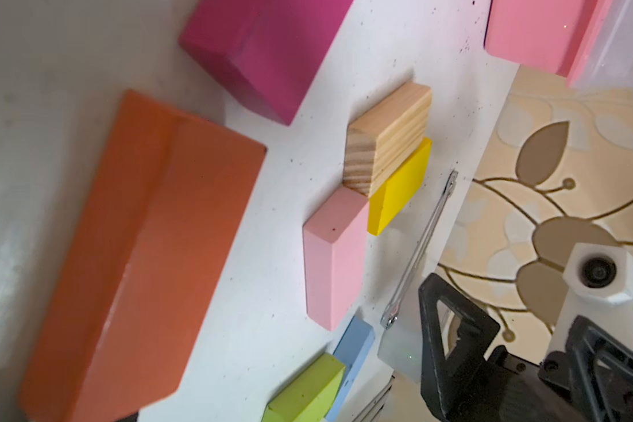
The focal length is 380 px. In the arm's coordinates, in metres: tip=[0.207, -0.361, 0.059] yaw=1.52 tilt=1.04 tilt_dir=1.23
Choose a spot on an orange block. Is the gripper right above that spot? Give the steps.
Orange block: at (176, 176)
Going straight down, the gripper lands at: (198, 308)
Error right in the picture ≈ -0.003 m
Error up in the picture ≈ 0.056 m
Picture right, in the arm's axes = (cos(yaw), sin(yaw)) = (cos(1.52), sin(1.52)) = (0.051, 0.999)
Picture up, in the arm's axes = (-sin(yaw), cos(yaw)) = (-0.999, 0.051)
Move = error right · picture right + error up · picture up = -0.003 · (0.051, 0.999) + 0.056 · (-0.999, 0.051) = (-0.056, 0.000) m
Target = tip + move = (0.207, -0.361) + (-0.056, 0.000) = (0.151, -0.361) m
Distance to move = √((-0.056)² + 0.000²) = 0.056 m
Lined up (within 0.02 m)? 0.056 ≥ 0.02, so no
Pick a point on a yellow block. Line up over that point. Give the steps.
Yellow block: at (394, 193)
Going straight down, the gripper lands at: (198, 308)
Error right in the picture ≈ 0.104 m
Error up in the picture ≈ -0.032 m (measured parallel to the ground, though from here the point appears above the landing spot)
Picture right, in the arm's axes = (cos(yaw), sin(yaw)) = (cos(1.52), sin(1.52)) = (0.051, 0.999)
Picture up, in the arm's axes = (-sin(yaw), cos(yaw)) = (-0.999, 0.051)
Move = error right · picture right + error up · picture up = 0.104 · (0.051, 0.999) + (-0.032) · (-0.999, 0.051) = (0.037, 0.102) m
Target = tip + move = (0.207, -0.361) + (0.037, 0.102) = (0.244, -0.259) m
Distance to move = √(0.037² + 0.102²) = 0.109 m
Lined up before moving (within 0.02 m)? 0.109 ≥ 0.02, so no
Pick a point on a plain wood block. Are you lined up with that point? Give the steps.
Plain wood block: at (387, 130)
Going straight down, the gripper lands at: (198, 308)
Error right in the picture ≈ 0.091 m
Error up in the picture ≈ 0.012 m
Picture right, in the arm's axes = (cos(yaw), sin(yaw)) = (cos(1.52), sin(1.52)) = (0.051, 0.999)
Picture up, in the arm's axes = (-sin(yaw), cos(yaw)) = (-0.999, 0.051)
Move = error right · picture right + error up · picture up = 0.091 · (0.051, 0.999) + 0.012 · (-0.999, 0.051) = (-0.007, 0.092) m
Target = tip + move = (0.207, -0.361) + (-0.007, 0.092) = (0.200, -0.269) m
Distance to move = √((-0.007)² + 0.092²) = 0.092 m
Lined up (within 0.02 m)? 0.092 ≥ 0.02, so no
